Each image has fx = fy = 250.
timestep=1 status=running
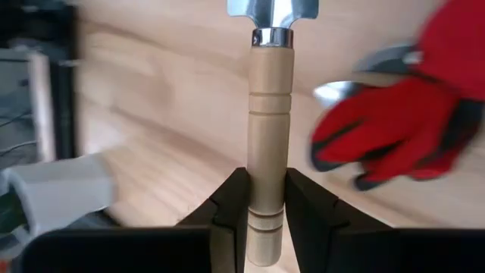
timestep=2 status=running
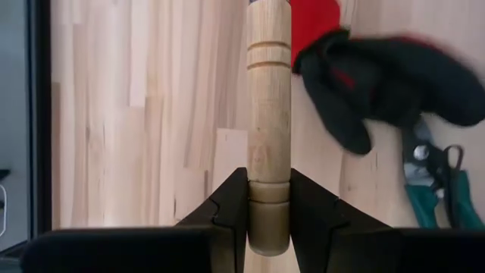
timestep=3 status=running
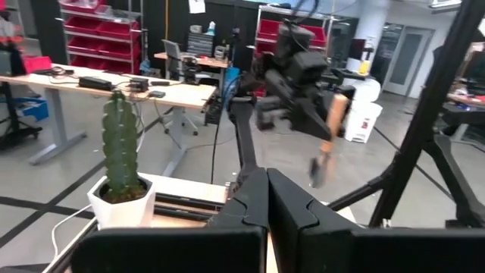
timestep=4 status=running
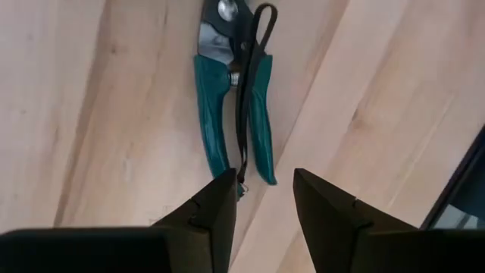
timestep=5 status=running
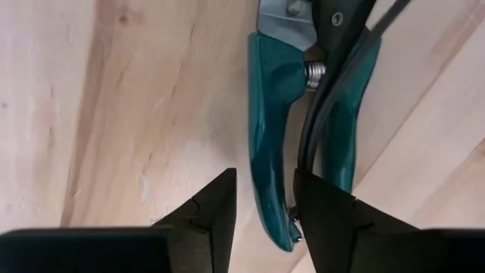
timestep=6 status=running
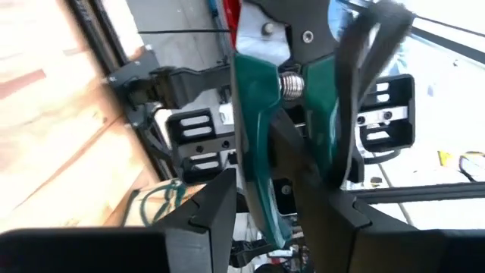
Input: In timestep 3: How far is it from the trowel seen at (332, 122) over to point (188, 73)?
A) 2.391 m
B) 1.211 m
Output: A
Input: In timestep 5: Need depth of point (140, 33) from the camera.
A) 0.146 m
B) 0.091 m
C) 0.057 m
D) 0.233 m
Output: B
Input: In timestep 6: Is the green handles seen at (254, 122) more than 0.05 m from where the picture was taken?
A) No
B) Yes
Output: B
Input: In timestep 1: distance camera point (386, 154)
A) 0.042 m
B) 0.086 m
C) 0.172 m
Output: C
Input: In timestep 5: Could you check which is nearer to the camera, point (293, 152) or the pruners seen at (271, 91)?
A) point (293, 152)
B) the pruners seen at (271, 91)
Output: B
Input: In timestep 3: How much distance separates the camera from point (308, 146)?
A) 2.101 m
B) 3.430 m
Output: B
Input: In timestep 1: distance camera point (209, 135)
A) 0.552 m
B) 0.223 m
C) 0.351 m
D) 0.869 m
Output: C
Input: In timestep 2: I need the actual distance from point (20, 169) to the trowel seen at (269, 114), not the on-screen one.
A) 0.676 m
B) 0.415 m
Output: B
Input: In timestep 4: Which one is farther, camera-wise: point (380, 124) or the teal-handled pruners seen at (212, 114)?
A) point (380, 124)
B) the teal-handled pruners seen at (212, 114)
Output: A
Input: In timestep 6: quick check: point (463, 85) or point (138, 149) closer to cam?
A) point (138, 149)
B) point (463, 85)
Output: A
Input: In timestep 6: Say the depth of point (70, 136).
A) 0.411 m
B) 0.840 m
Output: A
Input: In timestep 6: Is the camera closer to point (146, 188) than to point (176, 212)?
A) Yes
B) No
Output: B
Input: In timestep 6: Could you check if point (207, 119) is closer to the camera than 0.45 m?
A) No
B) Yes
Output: B
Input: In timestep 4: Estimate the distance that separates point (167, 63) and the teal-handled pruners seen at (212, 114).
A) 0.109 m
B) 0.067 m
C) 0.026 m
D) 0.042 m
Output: D
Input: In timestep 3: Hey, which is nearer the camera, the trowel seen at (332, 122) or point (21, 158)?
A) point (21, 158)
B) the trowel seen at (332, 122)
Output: B
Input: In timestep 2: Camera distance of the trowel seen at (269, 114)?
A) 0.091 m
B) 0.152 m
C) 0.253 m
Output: A
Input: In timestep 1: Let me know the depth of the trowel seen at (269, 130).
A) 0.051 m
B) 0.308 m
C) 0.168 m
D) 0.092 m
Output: D
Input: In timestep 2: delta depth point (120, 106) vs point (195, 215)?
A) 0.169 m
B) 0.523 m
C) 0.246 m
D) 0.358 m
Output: C
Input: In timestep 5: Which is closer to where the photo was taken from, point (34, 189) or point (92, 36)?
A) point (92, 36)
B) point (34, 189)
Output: A
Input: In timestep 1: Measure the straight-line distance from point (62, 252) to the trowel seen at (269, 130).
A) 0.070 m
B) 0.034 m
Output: A
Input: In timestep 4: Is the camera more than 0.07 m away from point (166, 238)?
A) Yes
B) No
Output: B
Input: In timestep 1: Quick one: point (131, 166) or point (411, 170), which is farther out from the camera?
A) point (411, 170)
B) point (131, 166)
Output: B
